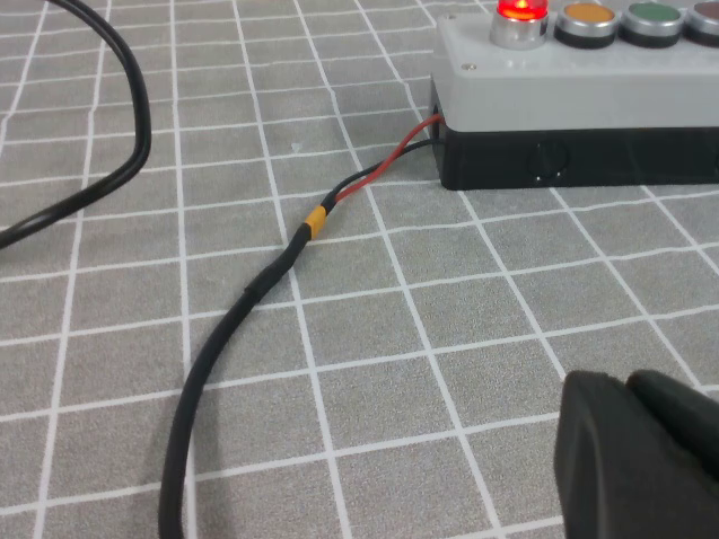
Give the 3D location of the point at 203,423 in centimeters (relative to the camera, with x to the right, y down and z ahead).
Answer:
(-5.8, 5.8, 25.6)

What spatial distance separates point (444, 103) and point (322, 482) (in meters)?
0.20

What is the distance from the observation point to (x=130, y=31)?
1.735 feet

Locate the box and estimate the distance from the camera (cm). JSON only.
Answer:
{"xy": [585, 100], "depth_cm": 34.1}

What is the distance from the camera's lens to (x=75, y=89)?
45.7 centimetres

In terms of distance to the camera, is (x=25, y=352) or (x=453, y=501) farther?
(x=25, y=352)

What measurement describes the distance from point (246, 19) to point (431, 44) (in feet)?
0.49

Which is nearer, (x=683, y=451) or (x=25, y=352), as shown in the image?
(x=683, y=451)

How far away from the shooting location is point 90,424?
10.04 inches

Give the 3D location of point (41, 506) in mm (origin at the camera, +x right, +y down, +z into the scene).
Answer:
(-107, 80, 230)

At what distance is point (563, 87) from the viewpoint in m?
0.34

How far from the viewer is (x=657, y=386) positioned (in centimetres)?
10.7

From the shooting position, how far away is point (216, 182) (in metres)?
0.37

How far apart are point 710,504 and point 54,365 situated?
25.7 centimetres

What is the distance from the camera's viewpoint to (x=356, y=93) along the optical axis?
0.45m

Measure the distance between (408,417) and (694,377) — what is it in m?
0.12

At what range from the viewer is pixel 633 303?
0.30 m
